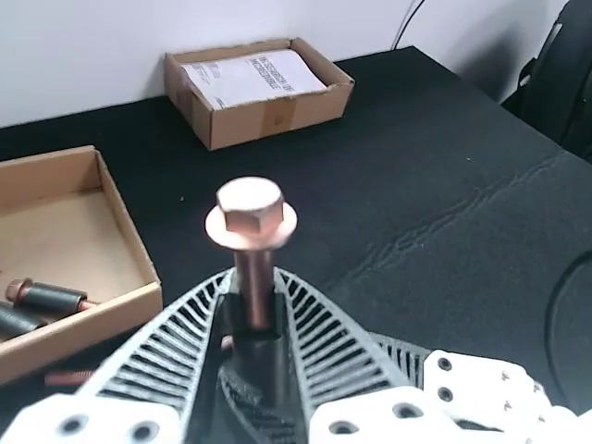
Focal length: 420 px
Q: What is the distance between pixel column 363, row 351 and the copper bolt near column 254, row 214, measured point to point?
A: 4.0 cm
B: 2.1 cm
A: A
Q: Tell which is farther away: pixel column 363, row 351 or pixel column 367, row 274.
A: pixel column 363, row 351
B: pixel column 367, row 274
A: B
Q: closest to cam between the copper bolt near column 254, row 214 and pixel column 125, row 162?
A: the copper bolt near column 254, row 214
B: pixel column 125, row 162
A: A
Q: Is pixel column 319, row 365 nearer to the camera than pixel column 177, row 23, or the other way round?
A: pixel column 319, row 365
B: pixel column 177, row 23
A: A
